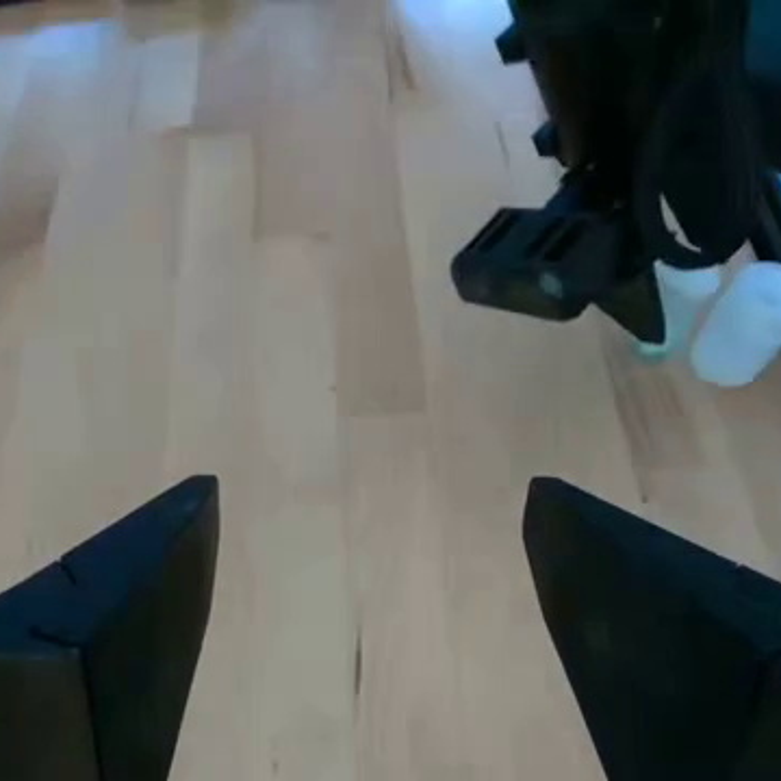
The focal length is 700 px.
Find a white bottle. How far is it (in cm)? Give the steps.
Pixel: (762, 306)
Opposite edges: (717, 302), (779, 345)
Size in the image = √((779 - 717)² + (345 - 302)²) = 75 px
Real size ≈ 3.2 cm
Distance from the camera = focal length × real size / size in the image = 700 × 3.2 / 75 = 29.9 cm
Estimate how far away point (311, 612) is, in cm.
32.4
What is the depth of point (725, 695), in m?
0.063
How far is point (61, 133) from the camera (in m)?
0.517
